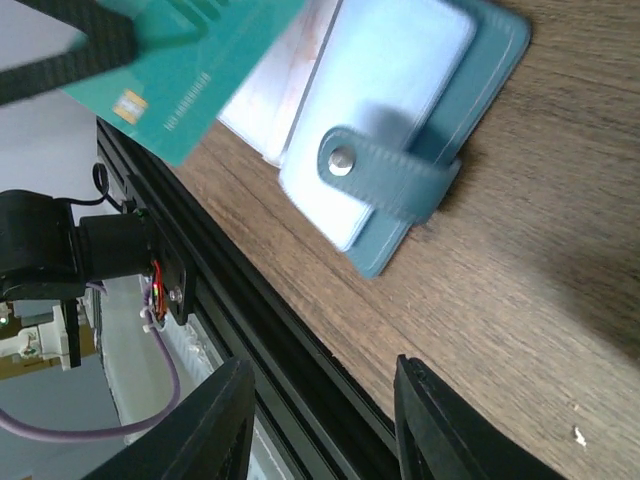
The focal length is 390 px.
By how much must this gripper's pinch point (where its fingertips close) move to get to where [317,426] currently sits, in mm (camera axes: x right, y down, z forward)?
(-2, 68, 118)

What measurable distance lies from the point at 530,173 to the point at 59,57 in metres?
0.16

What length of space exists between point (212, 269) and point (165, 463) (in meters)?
0.27

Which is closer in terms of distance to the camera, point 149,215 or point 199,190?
point 199,190

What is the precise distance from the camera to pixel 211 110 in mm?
155

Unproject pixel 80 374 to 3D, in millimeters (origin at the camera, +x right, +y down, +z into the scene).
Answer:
(-2001, 1134, 3253)

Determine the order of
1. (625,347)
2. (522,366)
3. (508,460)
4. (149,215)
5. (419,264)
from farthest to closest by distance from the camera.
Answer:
(149,215), (419,264), (522,366), (625,347), (508,460)

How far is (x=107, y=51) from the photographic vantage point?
0.13 metres

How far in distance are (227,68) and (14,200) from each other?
267 millimetres

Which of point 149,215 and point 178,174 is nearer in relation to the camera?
point 178,174

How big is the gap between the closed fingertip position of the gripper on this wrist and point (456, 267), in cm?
6.8

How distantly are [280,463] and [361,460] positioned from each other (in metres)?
0.08

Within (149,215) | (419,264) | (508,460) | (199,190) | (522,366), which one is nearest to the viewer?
(508,460)

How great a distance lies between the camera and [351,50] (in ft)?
0.48

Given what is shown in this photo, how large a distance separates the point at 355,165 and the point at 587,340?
0.281 ft

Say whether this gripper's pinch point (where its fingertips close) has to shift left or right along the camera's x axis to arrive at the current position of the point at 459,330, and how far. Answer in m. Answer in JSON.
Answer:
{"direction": "right", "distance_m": 0.049}

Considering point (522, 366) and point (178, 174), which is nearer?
point (522, 366)

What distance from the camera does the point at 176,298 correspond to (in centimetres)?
34.5

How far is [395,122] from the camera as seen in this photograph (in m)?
0.14

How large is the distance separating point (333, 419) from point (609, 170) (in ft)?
0.56

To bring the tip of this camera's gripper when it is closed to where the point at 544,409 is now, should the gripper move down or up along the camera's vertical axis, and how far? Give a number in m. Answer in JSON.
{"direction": "down", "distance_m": 0.018}

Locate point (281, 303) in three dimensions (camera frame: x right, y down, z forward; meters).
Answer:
(-0.022, 0.039, 0.239)

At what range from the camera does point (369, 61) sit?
0.14 m

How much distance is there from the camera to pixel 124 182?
0.46 metres

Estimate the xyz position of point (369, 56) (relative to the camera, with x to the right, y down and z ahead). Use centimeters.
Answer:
(1.9, -6.6, 14.1)

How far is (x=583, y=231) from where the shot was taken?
105 mm

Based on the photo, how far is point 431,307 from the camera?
148 millimetres
